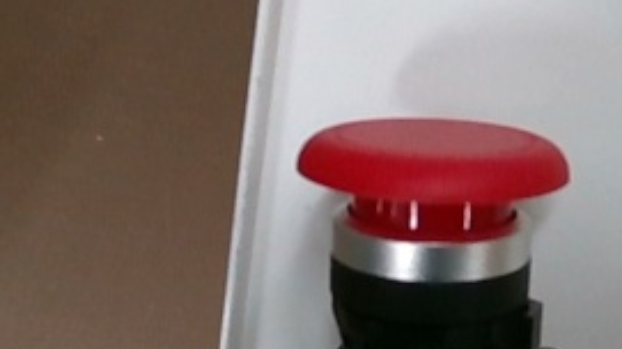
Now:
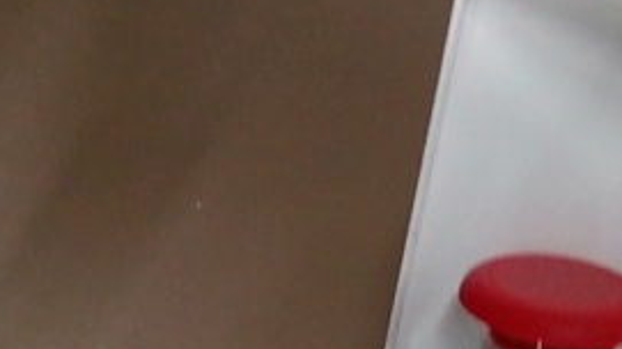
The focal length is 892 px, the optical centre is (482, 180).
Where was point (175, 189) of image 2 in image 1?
[65, 121]
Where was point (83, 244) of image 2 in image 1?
out of view
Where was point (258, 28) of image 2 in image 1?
out of view
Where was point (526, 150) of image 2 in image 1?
out of view
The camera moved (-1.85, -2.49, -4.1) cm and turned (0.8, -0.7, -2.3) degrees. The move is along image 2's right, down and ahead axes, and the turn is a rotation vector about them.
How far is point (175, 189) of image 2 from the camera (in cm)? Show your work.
In image 1: (65, 121)
Lens distortion: small
Without the rotation = (65, 121) rotated by (-0.8, 0.7, 2.3) degrees = (81, 117)
Parallax in x = 81 - 175 = -94 px
Pixels from centre = 81 - 482 = -401 px
Depth = (focal length × move right - pixels from centre × move ahead) / parallax = (892 × (-1.85) - (-401) × (-4.1)) / (-94) = (-1650.2 - 1644.1) / (-94) = -3294.3 / (-94) = 35.0 cm
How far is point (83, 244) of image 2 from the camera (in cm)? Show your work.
In image 1: out of view, so can't triangulate
Estimated depth ≈ 35.3 cm
